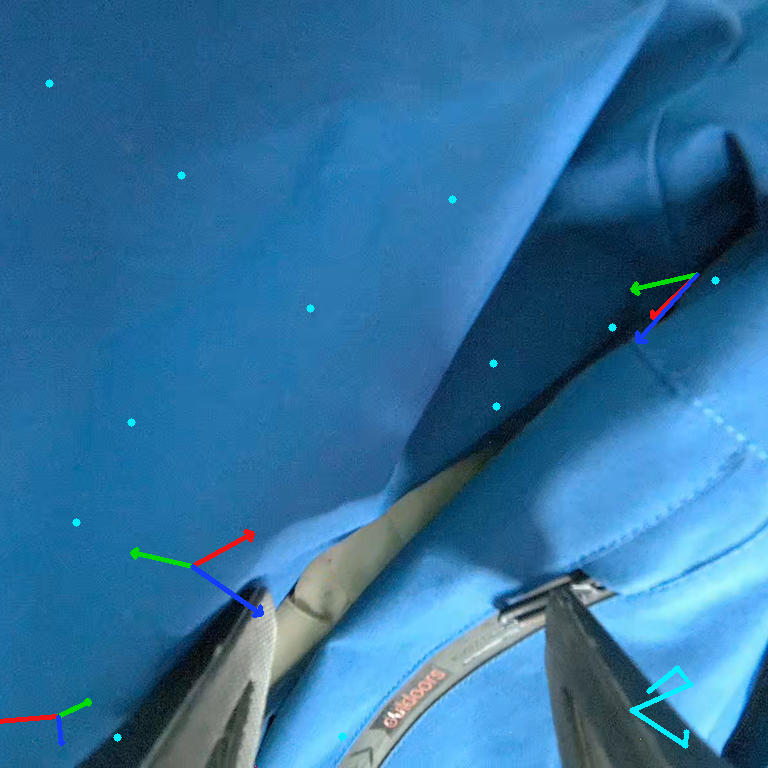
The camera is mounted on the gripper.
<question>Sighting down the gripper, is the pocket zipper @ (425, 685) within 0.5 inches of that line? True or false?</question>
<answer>false</answer>
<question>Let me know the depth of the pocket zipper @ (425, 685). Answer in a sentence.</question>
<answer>From where the picture was taken, the pocket zipper @ (425, 685) is about 4.4 inches away.</answer>
